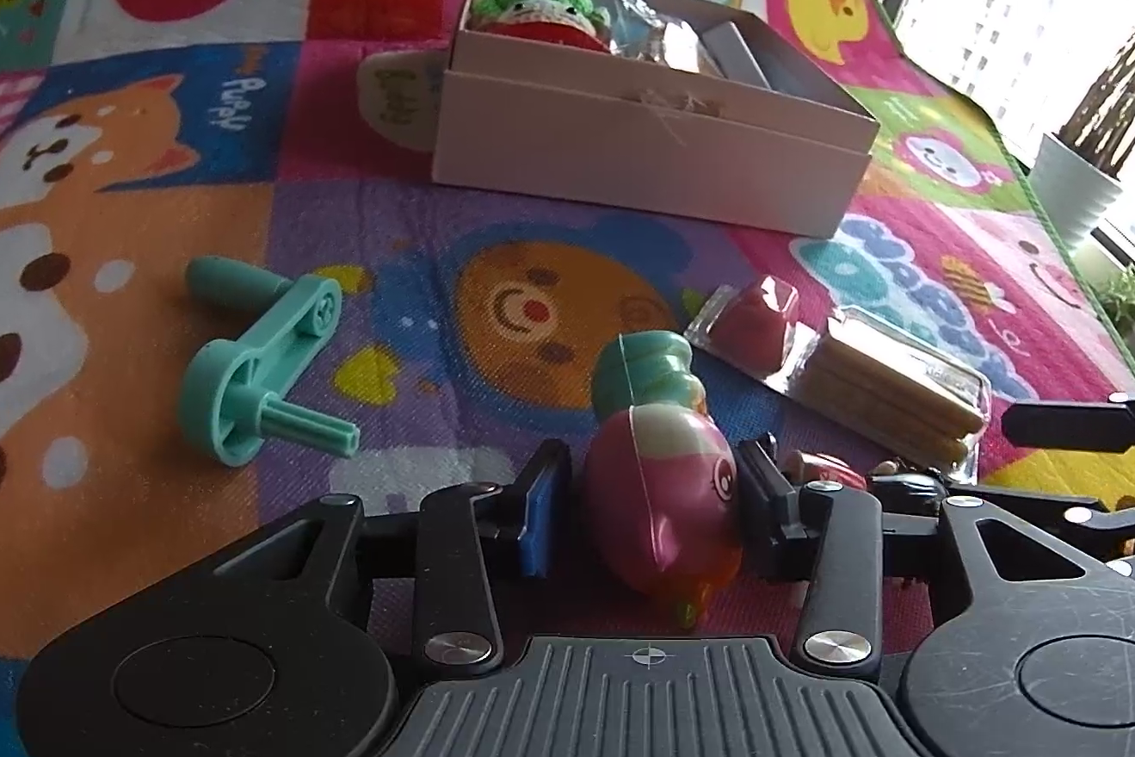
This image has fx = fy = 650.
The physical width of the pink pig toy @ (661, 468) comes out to 29 millimeters.
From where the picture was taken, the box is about 251 millimeters away.
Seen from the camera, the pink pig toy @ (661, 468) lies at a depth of 120 millimeters.
